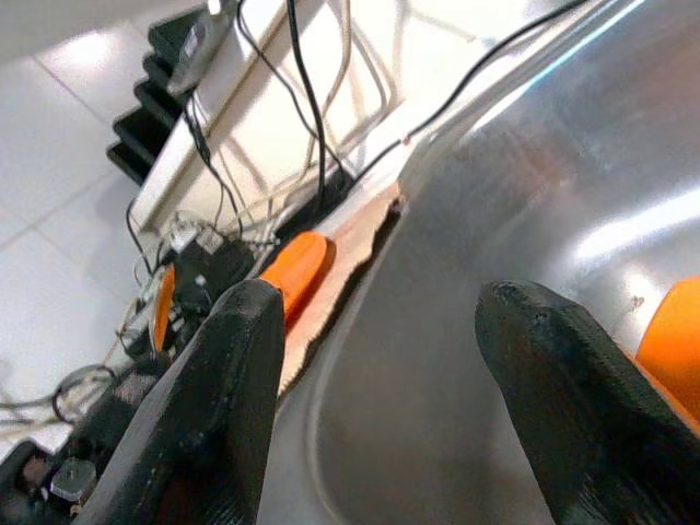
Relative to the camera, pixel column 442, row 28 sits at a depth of 467 mm.
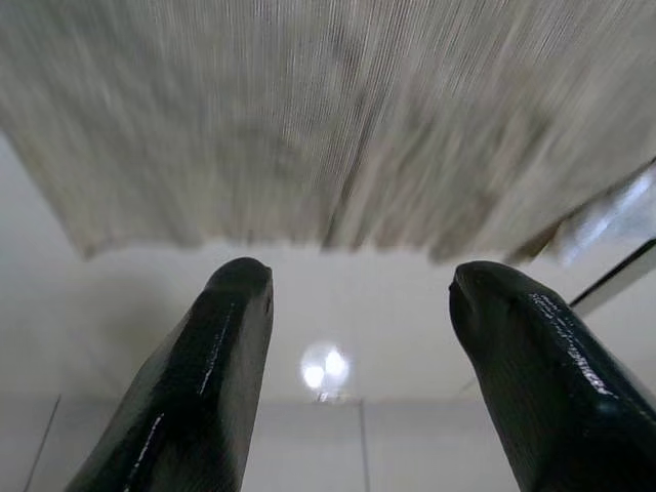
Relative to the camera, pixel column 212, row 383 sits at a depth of 59 mm.
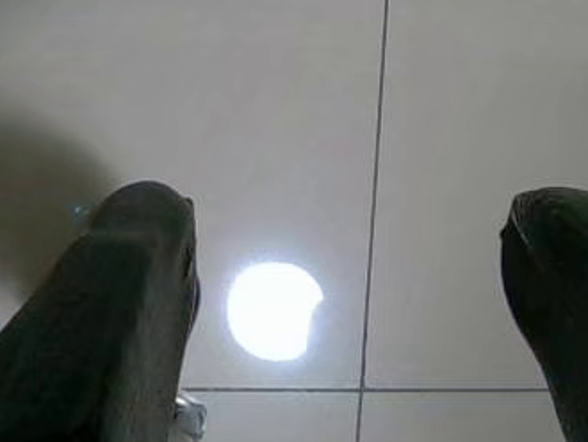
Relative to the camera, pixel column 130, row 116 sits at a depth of 662 mm.
